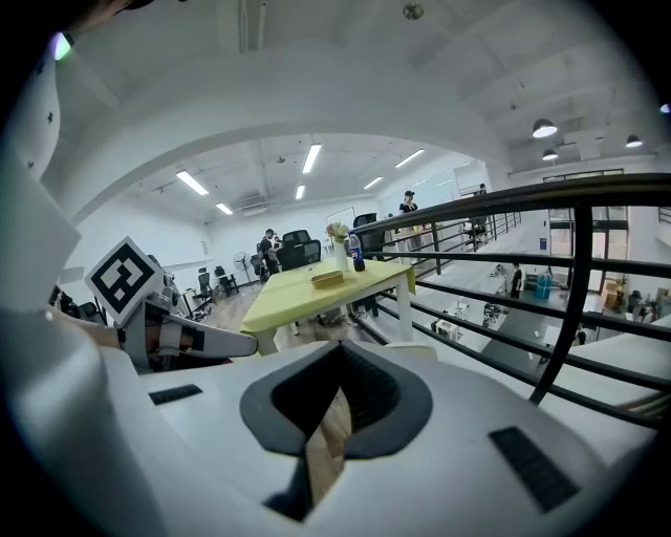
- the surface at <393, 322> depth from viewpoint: 138.0 centimetres.
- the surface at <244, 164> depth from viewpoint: 331.2 centimetres.
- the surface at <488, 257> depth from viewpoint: 47.7 centimetres.
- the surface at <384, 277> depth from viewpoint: 70.4 centimetres.
